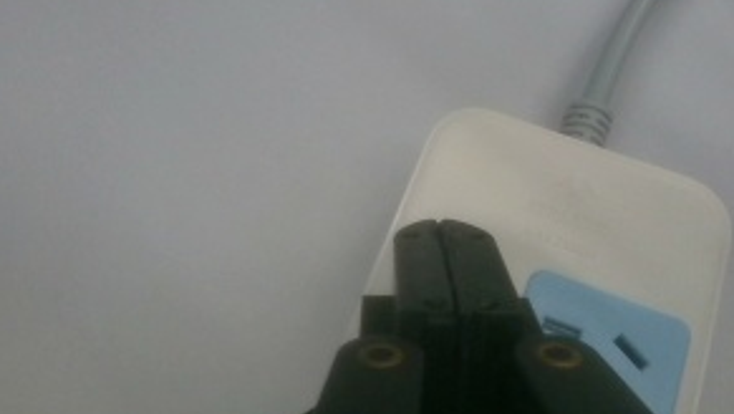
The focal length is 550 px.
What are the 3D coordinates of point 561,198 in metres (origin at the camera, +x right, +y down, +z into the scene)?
(0.043, -0.002, 0.120)

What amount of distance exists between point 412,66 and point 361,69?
0.015 m

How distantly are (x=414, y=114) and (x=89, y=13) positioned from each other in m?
0.108

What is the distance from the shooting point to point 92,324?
14.3 cm

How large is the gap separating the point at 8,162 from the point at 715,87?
0.209 meters

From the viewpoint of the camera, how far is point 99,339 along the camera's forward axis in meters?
0.142

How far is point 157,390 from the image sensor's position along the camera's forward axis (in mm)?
137

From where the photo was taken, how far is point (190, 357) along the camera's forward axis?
0.140 meters

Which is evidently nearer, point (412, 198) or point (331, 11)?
point (412, 198)

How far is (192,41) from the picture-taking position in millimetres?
173

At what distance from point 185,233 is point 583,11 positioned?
13.9 centimetres

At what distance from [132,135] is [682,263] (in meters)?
0.147

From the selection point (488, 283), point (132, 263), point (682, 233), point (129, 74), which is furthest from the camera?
point (129, 74)

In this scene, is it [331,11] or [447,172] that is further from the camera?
[331,11]

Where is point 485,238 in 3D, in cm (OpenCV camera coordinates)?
(2.4, 0.6, 10.9)

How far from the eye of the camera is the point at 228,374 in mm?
138

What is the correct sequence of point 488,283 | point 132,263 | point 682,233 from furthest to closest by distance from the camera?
point 132,263 → point 682,233 → point 488,283

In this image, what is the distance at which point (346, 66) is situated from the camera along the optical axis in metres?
0.168

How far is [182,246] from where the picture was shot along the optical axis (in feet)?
0.492

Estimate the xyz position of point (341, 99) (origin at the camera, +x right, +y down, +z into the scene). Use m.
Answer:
(-0.007, -0.032, 0.164)

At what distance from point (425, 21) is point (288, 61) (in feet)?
0.146

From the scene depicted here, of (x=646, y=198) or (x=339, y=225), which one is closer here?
(x=646, y=198)

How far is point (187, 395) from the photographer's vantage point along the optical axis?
0.136 meters
